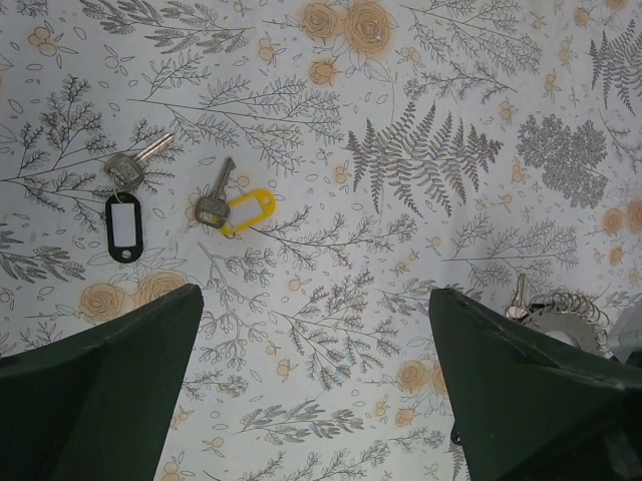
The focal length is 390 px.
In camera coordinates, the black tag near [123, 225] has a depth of 0.265 m.
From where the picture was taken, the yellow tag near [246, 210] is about 0.293 m away.
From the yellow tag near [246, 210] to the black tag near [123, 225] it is 0.084 m.
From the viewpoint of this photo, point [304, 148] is 0.304 m away.
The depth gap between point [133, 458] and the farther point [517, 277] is 0.283 m.
